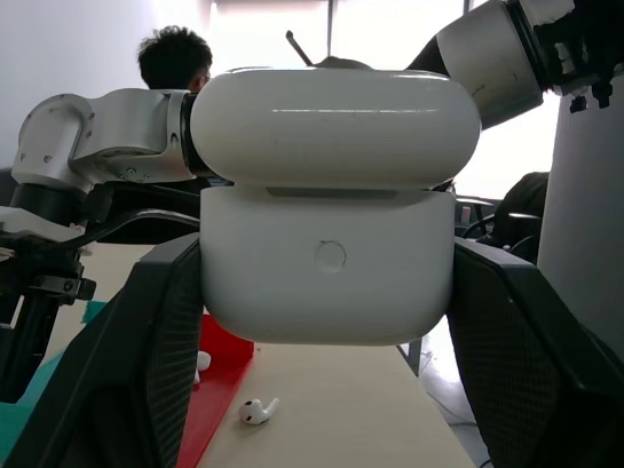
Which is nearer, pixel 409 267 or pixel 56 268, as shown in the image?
pixel 409 267

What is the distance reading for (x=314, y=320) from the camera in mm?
87

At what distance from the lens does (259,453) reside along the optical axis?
0.31m

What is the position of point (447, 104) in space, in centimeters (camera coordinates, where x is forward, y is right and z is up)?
(7.7, 2.3, 2.2)

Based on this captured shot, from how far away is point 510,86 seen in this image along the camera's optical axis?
271mm

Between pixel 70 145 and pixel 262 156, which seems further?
pixel 70 145

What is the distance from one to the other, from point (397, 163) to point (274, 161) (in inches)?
0.84

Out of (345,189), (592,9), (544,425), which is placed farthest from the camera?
(592,9)

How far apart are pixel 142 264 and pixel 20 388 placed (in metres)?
0.26

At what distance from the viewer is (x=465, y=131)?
0.08 m

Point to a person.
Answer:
(174, 60)

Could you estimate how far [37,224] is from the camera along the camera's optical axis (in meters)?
0.26

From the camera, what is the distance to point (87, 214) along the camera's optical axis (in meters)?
0.31

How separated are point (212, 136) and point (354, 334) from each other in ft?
0.15

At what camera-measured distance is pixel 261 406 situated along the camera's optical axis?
0.35m

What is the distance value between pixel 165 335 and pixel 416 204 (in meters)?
0.05

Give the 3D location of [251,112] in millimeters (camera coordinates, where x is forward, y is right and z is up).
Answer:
(76, -10, 20)

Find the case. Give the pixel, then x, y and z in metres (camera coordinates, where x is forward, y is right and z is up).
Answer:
(328, 248), at (0.086, 0.003, -0.003)

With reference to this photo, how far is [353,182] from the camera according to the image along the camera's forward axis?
81mm
